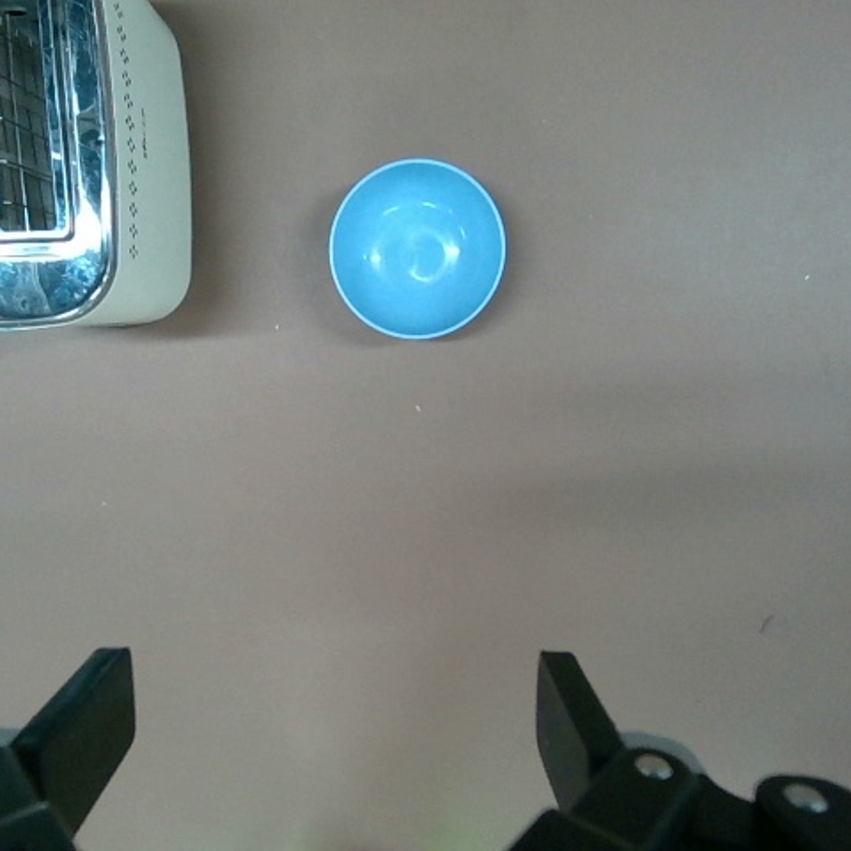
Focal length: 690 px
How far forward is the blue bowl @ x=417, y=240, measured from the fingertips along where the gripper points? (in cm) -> about 40.6cm
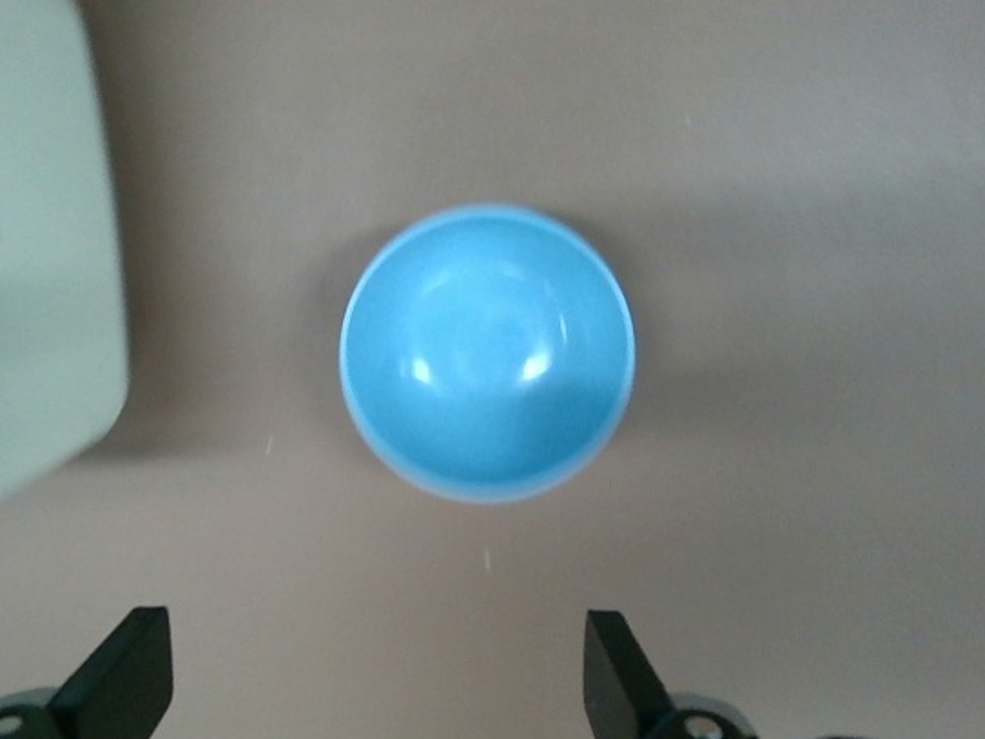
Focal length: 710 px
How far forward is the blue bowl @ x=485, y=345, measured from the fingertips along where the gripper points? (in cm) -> about 19.4cm
